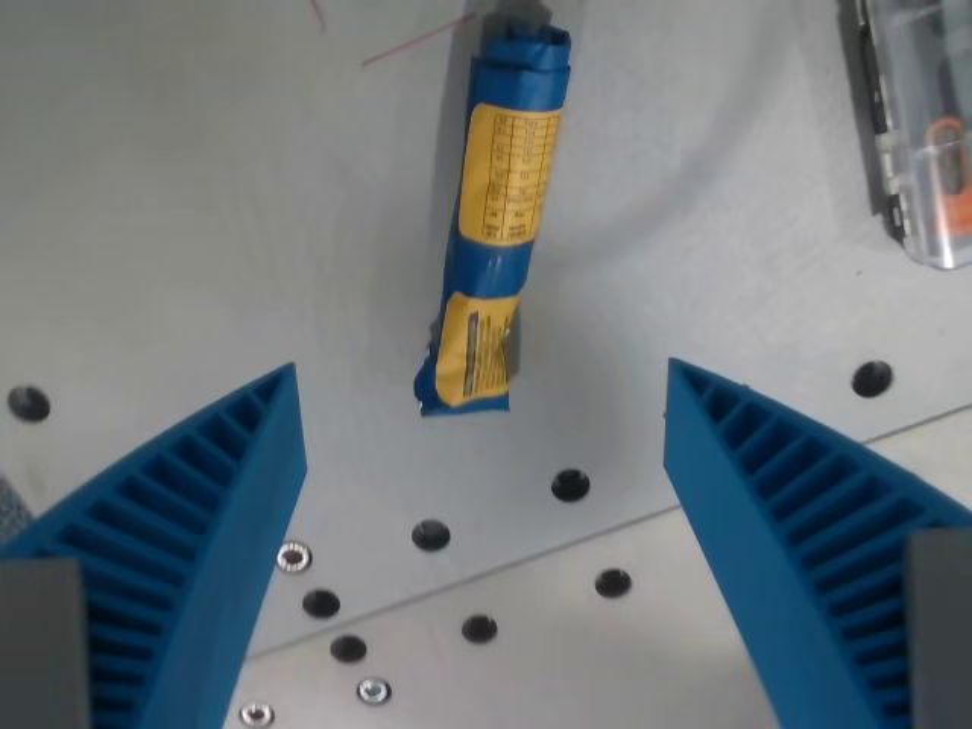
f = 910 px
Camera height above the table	36 centimeters
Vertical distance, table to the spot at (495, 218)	4 centimeters
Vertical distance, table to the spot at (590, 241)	0 centimeters
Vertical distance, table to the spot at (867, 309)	0 centimeters
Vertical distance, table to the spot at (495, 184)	3 centimeters
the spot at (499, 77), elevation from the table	3 centimeters
